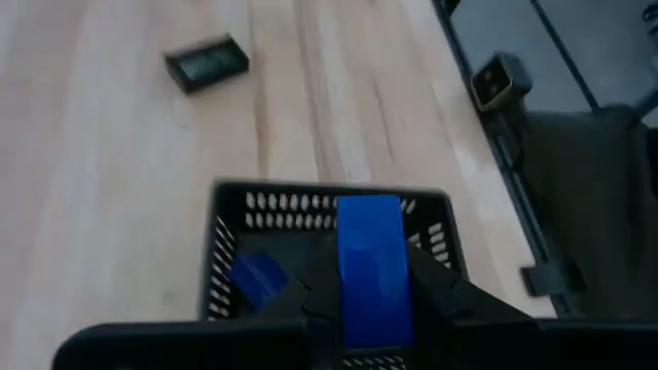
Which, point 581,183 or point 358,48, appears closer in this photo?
point 358,48

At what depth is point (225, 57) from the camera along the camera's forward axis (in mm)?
286

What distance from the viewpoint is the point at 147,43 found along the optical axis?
0.940 ft

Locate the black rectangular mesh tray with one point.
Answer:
(231, 221)

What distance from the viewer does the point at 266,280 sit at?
7.85 inches

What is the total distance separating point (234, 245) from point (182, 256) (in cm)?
3.4

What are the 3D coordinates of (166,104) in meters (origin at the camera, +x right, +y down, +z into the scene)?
(-0.133, -0.068, 0.265)

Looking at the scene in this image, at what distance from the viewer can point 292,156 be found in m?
0.27

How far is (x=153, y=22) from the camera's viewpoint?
11.77 inches

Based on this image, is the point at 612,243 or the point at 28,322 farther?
the point at 612,243

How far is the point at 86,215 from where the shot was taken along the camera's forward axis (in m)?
0.21

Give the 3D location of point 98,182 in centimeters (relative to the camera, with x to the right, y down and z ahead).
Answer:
(-16.0, -0.4, 22.6)

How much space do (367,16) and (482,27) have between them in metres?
1.90

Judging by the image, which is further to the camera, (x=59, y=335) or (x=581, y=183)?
(x=581, y=183)

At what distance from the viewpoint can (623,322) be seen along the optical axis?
3.6 cm

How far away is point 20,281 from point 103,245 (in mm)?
44

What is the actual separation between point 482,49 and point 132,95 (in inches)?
77.45

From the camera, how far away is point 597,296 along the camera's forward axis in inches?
17.53
